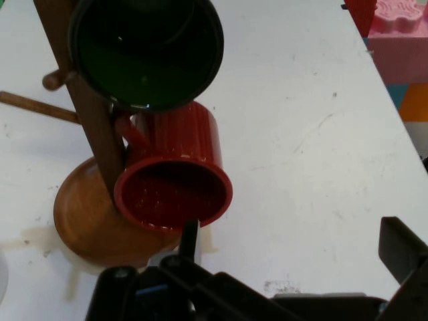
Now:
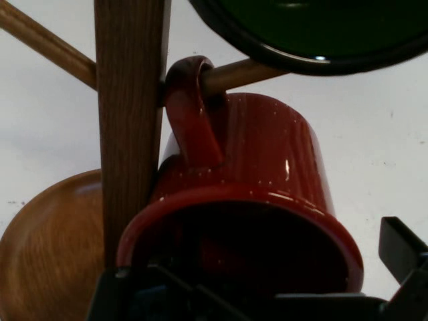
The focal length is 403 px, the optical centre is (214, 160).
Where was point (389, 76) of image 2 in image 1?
[294, 22]
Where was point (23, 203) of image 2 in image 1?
[57, 187]
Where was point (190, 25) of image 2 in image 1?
hidden
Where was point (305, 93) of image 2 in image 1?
[229, 57]
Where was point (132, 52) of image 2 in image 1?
[91, 108]
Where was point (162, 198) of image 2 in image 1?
[126, 168]
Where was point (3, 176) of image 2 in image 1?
[39, 174]
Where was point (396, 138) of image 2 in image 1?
[297, 75]
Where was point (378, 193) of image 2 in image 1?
[282, 121]
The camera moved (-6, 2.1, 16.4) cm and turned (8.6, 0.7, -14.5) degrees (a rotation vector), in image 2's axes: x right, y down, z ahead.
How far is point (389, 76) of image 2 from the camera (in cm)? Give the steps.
Match in image 1: (294, 22)
Lens distortion: small
Corrected for the turn = (294, 22) rotated by (-8.6, -0.7, 14.5) degrees = (310, 109)
Disparity in x = 310 - 389 = -79 px
Pixels from centre = 310 - 214 = 96 px
Depth = (focal length * move right - pixels from centre * move ahead) / disparity = (403 * (-6) - 96 * 16.4) / (-79) = (-2418 - 1574.4) / (-79) = -3992.4 / (-79) = 50.5 cm
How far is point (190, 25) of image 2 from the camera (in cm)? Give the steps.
Match in image 1: hidden, so can't triangulate
Depth ~ 53.7 cm
